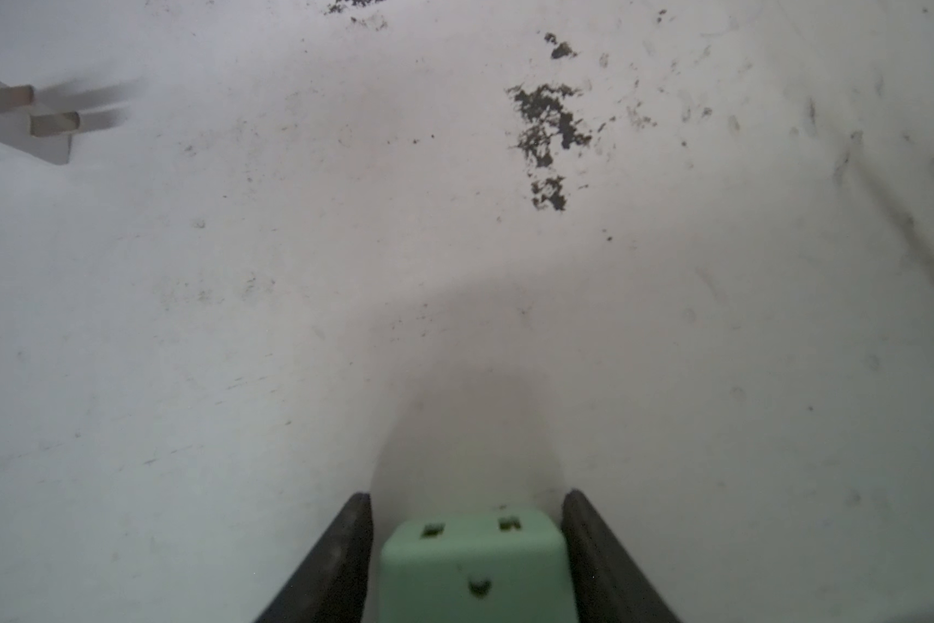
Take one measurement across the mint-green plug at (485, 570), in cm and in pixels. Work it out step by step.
Real size ~ 4.0 cm
Edge pixels: (378, 570), (569, 570)
Apparent size = 569 - 378 = 191 px
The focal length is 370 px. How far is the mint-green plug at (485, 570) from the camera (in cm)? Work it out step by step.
Depth = focal length * real size / apparent size = 370 * 4.0 / 191 = 7.7 cm
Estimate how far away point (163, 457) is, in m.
0.103
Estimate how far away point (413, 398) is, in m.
0.106
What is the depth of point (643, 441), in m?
0.102
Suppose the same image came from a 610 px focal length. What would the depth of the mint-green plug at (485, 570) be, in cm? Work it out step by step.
Depth = focal length * real size / apparent size = 610 * 4.0 / 191 = 12.8 cm
